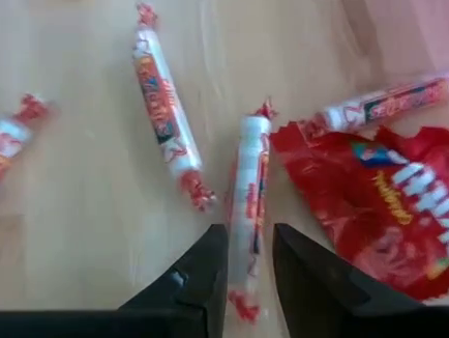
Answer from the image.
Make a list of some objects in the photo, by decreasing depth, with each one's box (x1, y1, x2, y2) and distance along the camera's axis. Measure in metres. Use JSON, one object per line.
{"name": "wrapped candy roll", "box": [133, 4, 216, 212], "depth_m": 0.125}
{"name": "wrapped candy roll", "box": [229, 101, 275, 323], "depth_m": 0.118}

